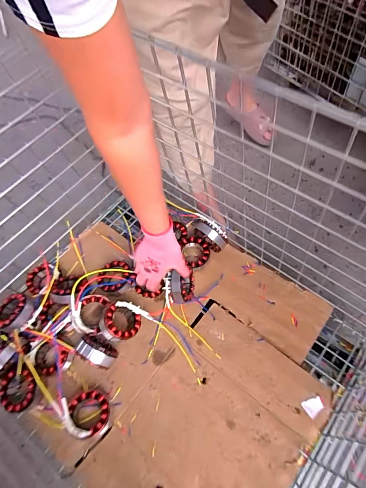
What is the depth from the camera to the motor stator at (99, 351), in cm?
67.3
